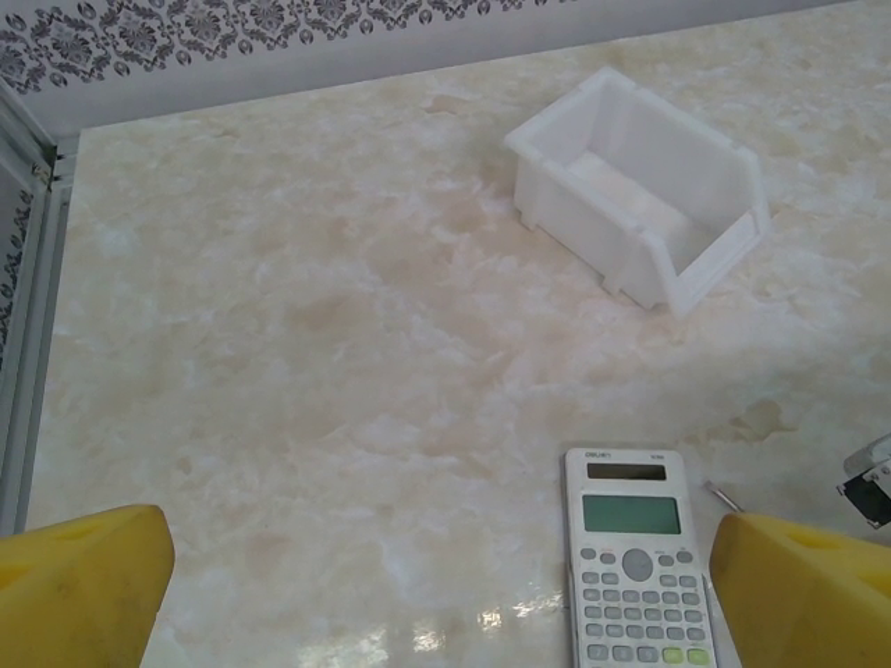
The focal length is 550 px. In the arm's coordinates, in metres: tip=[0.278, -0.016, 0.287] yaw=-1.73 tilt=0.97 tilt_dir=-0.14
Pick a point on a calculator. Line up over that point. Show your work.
Calculator: at (636, 558)
Where the gripper would land: (446, 617)
Error right in the picture: about 0.116 m
Error up in the picture: about 0.033 m
Picture right, in the arm's axes = (cos(yaw), sin(yaw)) = (cos(-1.73), sin(-1.73)) = (-0.159, -0.987)
Picture up, in the arm's axes = (-sin(yaw), cos(yaw)) = (0.987, -0.159)
Move = error right * picture right + error up * picture up = 0.116 * (-0.159, -0.987) + 0.033 * (0.987, -0.159) = (0.014, -0.120) m
Target = tip + move = (0.278, -0.016) + (0.014, -0.120) = (0.292, -0.136) m
Length of the move = sqrt(0.014^2 + (-0.120)^2) = 0.121 m
Lined up already (within 0.02 m)? 0.121 >= 0.02, so no
